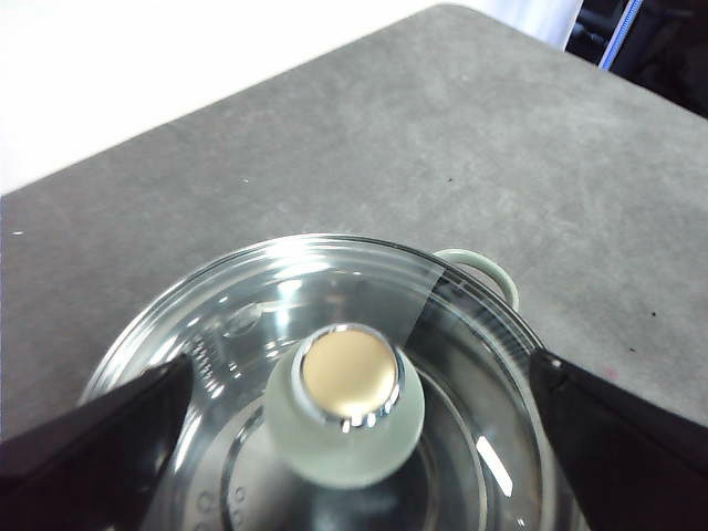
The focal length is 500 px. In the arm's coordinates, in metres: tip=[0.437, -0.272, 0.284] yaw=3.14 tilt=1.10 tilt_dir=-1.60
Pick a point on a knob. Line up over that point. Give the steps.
Knob: pixel (346, 401)
Spot straight below the gripper: (350, 488)
Gap right in the picture: about -0.003 m
Gap up in the picture: about 0.024 m
Picture right, in the arm's axes = (cos(yaw), sin(yaw)) = (cos(3.14), sin(3.14)) = (-1.000, 0.002)
Picture up, in the arm's axes = (-sin(yaw), cos(yaw)) = (-0.002, -1.000)
Move = gap right * picture right + gap up * picture up = -0.003 * (-1.000, 0.002) + 0.024 * (-0.002, -1.000) = (0.003, -0.024) m
Target = tip + move = (0.437, -0.272) + (0.003, -0.024) = (0.440, -0.296) m
Distance to move = sqrt(0.003^2 + (-0.024)^2) = 0.024 m
Lined up to begin with (within 0.02 m)? 0.024 >= 0.02, so no
